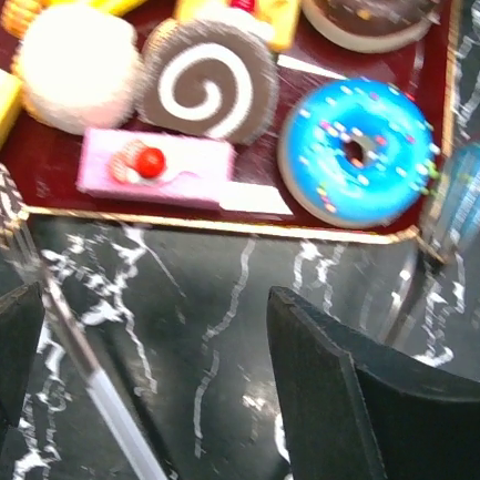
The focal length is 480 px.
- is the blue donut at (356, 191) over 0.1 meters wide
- no
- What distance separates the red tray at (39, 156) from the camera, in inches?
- approximately 9.7 inches
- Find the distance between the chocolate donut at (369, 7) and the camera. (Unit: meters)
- approximately 0.212 meters
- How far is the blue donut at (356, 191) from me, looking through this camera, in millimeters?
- approximately 209 millimeters
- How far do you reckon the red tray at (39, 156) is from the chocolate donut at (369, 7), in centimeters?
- approximately 17.1 centimeters
